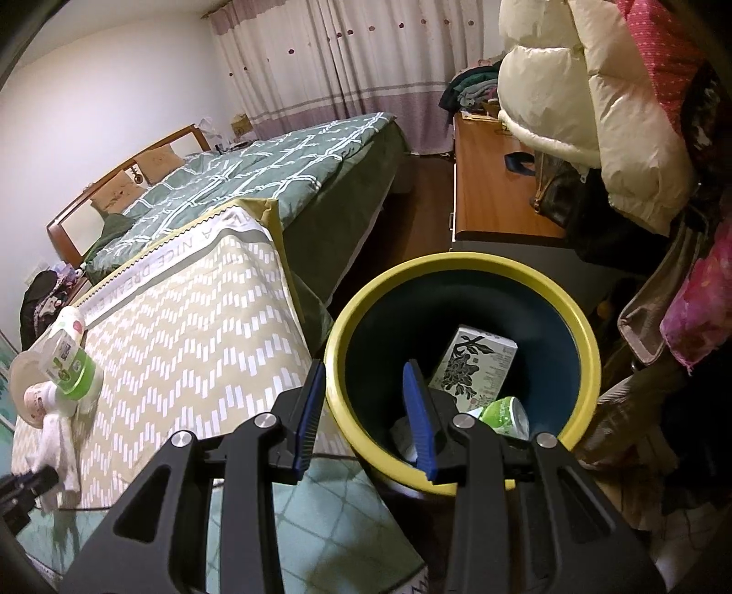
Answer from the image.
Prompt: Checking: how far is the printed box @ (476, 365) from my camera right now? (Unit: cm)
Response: 29.1 cm.

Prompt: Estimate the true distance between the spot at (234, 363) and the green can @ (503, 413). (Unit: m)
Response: 0.244 m.

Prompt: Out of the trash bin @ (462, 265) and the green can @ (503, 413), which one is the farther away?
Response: The trash bin.

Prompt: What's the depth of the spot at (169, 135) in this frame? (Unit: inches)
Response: 77.5 in.

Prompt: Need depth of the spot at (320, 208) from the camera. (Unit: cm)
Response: 91.0 cm.

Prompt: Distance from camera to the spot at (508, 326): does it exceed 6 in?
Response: Yes.

